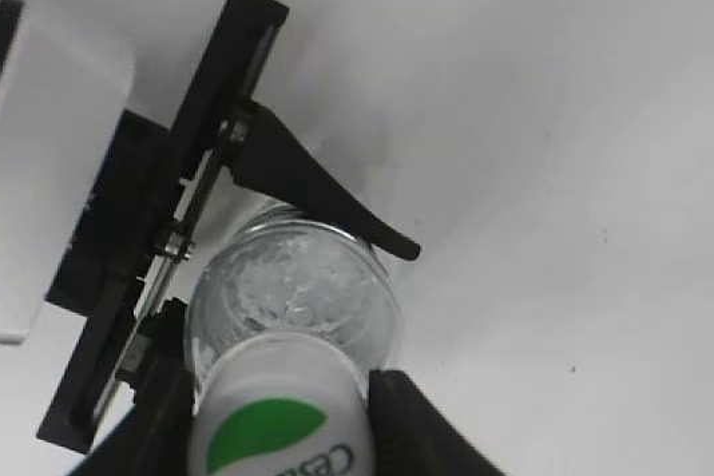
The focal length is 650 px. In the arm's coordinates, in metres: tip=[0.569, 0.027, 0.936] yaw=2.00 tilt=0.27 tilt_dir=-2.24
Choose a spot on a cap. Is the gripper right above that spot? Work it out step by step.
Cap: at (281, 457)
Spot straight below the gripper: (283, 420)
Error right in the image ≈ 0.002 m
Error up in the image ≈ 0.001 m
Image right, in the arm's axes = (cos(yaw), sin(yaw)) = (cos(2.00), sin(2.00)) = (-0.416, 0.909)
Image up, in the arm's axes = (-sin(yaw), cos(yaw)) = (-0.909, -0.416)
Move = error right × image right + error up × image up = 0.002 × (-0.416, 0.909) + 0.001 × (-0.909, -0.416) = (-0.002, 0.001) m
New position = tip + move = (0.569, 0.027) + (-0.002, 0.001) = (0.567, 0.028) m
Length of the move = √((-0.002)² + 0.001²) = 0.002 m
Lined up (within 0.02 m)? 0.002 < 0.02, so yes
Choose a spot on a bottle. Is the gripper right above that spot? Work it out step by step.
Bottle: at (293, 310)
Spot straight below the gripper: (283, 420)
Error right in the image ≈ -0.002 m
Error up in the image ≈ 0.010 m
Image right, in the arm's axes = (cos(yaw), sin(yaw)) = (cos(2.00), sin(2.00)) = (-0.416, 0.909)
Image up, in the arm's axes = (-sin(yaw), cos(yaw)) = (-0.909, -0.416)
Move = error right × image right + error up × image up = -0.002 × (-0.416, 0.909) + 0.010 × (-0.909, -0.416) = (-0.008, -0.006) m
New position = tip + move = (0.569, 0.027) + (-0.008, -0.006) = (0.561, 0.021) m
Length of the move = √((-0.008)² + (-0.006)²) = 0.010 m
Lined up (within 0.02 m)? 0.010 < 0.02, so yes
